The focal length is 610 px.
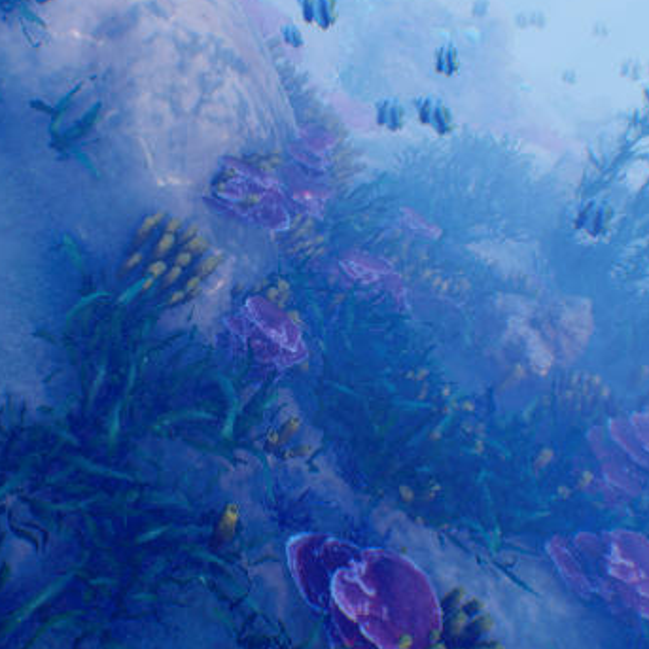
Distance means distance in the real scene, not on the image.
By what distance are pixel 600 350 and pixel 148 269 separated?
9.07 metres

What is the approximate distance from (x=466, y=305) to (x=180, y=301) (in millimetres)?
6347

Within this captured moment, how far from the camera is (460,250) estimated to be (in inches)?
534

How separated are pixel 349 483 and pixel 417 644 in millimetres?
2127

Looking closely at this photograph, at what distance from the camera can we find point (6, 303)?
625 centimetres

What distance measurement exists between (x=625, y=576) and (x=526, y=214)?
11.1m

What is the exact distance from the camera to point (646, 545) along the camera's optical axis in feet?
25.5

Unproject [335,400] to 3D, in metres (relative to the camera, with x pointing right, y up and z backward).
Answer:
(0.10, -0.97, -7.86)

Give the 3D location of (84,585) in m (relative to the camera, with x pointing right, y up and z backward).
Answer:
(-2.12, -2.28, -5.12)

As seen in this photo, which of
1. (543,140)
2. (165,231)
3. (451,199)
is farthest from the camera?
(543,140)

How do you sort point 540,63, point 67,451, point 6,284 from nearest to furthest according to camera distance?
point 67,451
point 6,284
point 540,63

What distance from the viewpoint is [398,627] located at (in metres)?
5.47

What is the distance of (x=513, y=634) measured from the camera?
271 inches

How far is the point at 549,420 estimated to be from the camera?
9.50 metres

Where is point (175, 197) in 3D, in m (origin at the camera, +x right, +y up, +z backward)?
(-2.11, 1.77, -8.24)

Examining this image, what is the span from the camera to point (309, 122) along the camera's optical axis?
38.8ft

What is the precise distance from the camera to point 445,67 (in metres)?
7.61

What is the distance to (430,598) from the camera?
5791 millimetres

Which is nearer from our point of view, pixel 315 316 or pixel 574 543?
pixel 574 543

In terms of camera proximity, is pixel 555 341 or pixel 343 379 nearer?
pixel 343 379

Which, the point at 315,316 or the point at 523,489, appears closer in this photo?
the point at 523,489

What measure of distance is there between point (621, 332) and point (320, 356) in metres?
5.62

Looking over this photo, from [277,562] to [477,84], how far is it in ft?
75.8
